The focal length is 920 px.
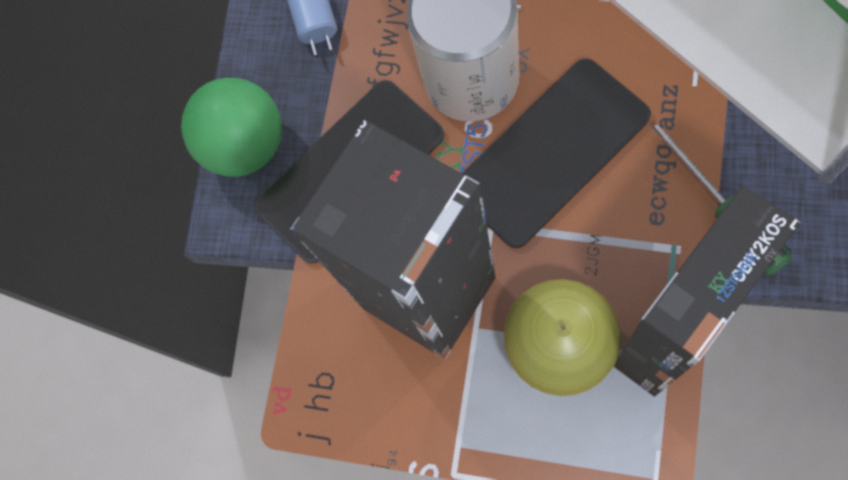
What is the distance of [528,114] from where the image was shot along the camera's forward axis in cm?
69.5

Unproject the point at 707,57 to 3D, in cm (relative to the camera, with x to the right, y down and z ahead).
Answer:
(21.3, -13.7, 69.2)

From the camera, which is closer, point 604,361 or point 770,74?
point 604,361

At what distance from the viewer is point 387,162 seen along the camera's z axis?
47.6 centimetres

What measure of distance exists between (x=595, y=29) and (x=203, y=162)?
31.7 centimetres

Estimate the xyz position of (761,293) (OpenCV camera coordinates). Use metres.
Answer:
(0.238, 0.038, 0.648)

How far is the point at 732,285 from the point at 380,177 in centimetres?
18.9

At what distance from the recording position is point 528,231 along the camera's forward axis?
0.67 meters

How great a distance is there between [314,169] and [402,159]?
0.24m

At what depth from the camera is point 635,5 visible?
71.0 cm

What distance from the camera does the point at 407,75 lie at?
2.375ft

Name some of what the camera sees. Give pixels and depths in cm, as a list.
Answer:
- phone (555, 150): 68.5 cm
- box (402, 237): 46.4 cm

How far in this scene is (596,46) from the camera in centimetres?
71.2

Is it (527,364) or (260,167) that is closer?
(527,364)

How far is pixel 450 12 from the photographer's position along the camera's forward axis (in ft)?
2.00

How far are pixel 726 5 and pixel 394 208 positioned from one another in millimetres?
375

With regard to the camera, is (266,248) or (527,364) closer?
(527,364)

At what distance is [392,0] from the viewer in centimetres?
74.3
